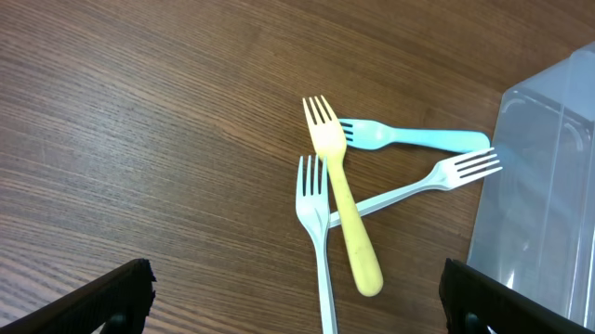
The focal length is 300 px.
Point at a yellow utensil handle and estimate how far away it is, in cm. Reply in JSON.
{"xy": [366, 272], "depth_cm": 22.6}
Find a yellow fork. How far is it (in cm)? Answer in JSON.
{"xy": [327, 134], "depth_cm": 23.0}
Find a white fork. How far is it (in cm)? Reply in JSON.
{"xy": [449, 175], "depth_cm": 26.3}
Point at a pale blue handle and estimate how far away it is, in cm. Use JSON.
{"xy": [456, 140], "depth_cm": 26.8}
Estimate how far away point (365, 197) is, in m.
0.248
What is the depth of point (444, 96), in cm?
28.5
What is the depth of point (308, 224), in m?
0.230
